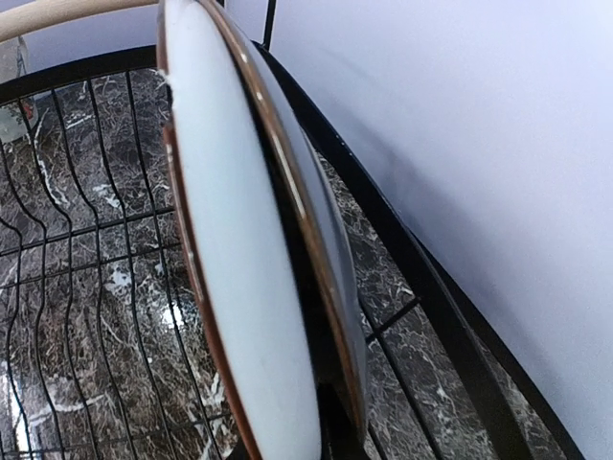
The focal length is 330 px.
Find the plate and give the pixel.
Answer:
(240, 288)

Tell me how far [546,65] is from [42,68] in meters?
0.658

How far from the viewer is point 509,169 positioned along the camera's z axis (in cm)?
21.6

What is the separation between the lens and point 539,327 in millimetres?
227

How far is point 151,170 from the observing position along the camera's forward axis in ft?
1.045

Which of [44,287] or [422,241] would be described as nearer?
[44,287]

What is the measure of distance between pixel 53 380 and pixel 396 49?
39.9 cm

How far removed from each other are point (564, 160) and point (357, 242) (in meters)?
0.191

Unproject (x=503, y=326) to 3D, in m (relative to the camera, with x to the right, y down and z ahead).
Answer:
(0.195, 0.091, 0.261)

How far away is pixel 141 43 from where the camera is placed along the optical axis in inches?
18.80

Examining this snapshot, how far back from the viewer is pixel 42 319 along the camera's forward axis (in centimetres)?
20.8

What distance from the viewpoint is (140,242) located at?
0.874 ft

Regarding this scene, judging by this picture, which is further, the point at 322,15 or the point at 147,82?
the point at 147,82

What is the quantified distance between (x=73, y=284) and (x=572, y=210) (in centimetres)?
39.7

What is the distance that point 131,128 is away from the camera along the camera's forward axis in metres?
0.356

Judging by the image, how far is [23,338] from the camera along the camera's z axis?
0.637 ft

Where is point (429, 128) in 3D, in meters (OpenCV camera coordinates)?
(0.118, -0.091, 0.267)

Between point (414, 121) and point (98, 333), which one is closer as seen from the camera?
point (98, 333)
